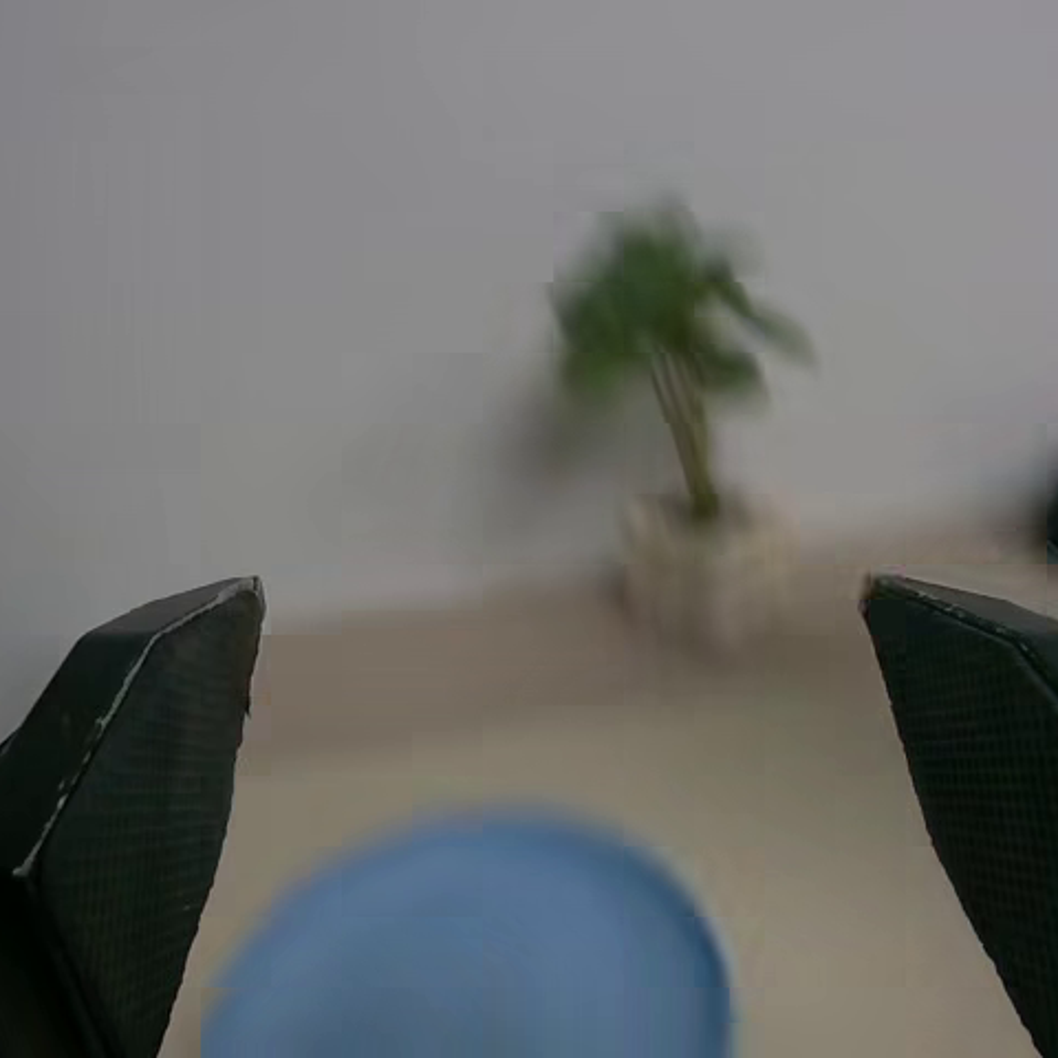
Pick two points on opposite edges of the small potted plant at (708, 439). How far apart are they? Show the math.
True size ≈ 29.7 cm
Endpoints: (641, 210), (762, 622)
Apparent size = √((762 − 641)² + (622 − 210)²) = 429 px
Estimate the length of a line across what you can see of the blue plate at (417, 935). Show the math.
True size ≈ 18.2 cm
Endpoints: (256, 935), (710, 935)
Apparent size = 710 − 256 = 454 px
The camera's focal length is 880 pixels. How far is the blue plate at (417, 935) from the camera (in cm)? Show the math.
Distance = focal length × true size ÷ apparent size = 880 × 18.2 ÷ 454 = 35.3 cm
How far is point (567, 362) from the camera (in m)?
0.55
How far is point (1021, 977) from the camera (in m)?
0.07
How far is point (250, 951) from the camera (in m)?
0.35
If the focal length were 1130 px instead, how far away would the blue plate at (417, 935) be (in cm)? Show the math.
Distance = focal length × true size ÷ apparent size = 1130 × 18.2 ÷ 454 = 45.3 cm
